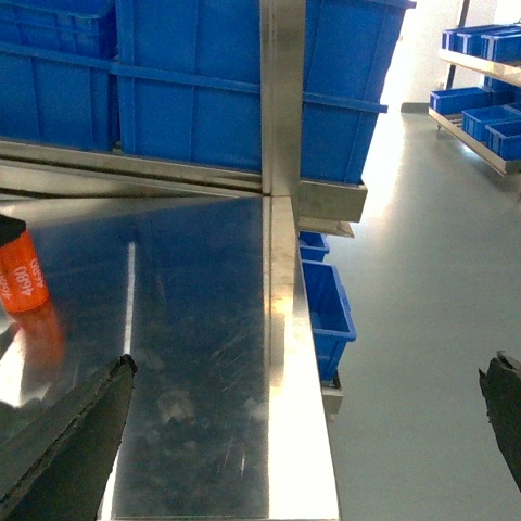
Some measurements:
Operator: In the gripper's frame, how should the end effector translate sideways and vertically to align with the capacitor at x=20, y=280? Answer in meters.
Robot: Go 0.269 meters to the left and 0.163 meters down.
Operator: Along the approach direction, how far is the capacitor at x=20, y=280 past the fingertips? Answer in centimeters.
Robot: Close to 30.2 centimeters.
